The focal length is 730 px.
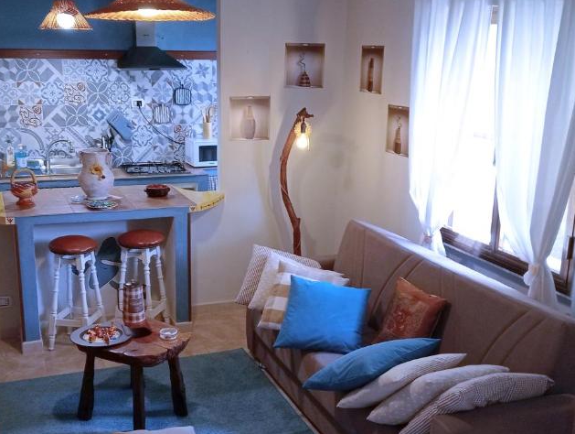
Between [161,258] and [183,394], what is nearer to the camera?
[183,394]

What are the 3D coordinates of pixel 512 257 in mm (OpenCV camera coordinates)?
(1218, 223, 4025)

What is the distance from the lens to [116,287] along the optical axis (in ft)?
17.6

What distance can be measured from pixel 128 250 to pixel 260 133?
1.39 m

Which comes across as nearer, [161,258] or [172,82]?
[161,258]

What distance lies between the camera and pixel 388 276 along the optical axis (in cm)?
428

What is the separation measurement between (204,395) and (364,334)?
1.03 meters

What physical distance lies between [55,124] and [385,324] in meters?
4.48

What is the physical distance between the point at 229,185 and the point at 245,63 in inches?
36.3

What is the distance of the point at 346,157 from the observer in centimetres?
585

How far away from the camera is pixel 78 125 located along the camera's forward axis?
7.19 m

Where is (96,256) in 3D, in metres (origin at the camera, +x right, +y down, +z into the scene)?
(-1.38, 0.29, 5.22)

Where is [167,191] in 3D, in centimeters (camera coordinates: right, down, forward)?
(-89, -18, 537)

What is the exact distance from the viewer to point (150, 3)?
133 inches

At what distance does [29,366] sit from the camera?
15.3 feet

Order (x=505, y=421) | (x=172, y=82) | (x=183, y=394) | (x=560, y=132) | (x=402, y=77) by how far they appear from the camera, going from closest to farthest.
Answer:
(x=505, y=421), (x=560, y=132), (x=183, y=394), (x=402, y=77), (x=172, y=82)

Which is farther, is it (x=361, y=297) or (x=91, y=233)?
(x=91, y=233)

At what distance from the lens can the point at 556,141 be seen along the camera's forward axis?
344 cm

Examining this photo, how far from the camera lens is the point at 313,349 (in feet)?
13.0

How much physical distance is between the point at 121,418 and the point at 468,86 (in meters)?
2.67

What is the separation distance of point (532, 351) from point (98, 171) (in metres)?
3.07

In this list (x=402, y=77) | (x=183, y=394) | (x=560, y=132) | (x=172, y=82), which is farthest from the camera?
(x=172, y=82)

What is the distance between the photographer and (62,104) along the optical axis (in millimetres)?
7096
